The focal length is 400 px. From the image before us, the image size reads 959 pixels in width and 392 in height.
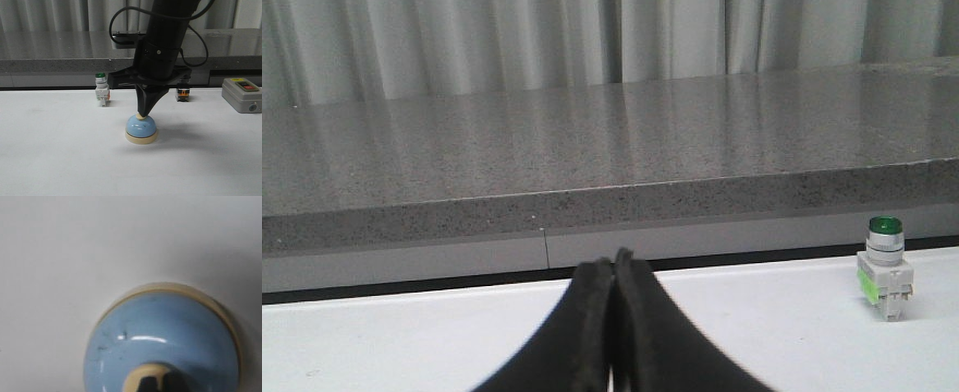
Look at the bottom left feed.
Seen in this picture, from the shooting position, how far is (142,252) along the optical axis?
0.168 metres

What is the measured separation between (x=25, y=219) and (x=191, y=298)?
78 mm

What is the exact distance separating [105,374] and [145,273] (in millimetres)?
49

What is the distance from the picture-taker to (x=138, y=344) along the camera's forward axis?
5.34 inches

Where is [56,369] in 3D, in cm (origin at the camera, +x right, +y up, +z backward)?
(-3.2, -3.3, -17.9)

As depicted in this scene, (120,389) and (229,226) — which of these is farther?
(229,226)

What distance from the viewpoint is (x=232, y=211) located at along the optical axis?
161 millimetres

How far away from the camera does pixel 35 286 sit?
0.176 metres

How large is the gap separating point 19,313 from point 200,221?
0.087m

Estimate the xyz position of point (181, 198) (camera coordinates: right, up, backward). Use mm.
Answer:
(21, 39, -163)

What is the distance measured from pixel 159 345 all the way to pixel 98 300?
0.048 metres

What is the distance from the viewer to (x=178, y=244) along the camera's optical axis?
166 mm

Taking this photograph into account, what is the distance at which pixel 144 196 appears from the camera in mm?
166

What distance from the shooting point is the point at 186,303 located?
142 millimetres

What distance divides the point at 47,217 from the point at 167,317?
2.81 inches

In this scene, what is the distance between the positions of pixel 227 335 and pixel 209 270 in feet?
0.106

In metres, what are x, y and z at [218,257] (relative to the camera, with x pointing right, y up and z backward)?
(0.036, 0.015, -0.164)

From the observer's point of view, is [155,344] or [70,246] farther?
[70,246]

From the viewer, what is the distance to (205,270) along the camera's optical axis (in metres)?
0.165

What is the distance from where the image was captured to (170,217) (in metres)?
0.165
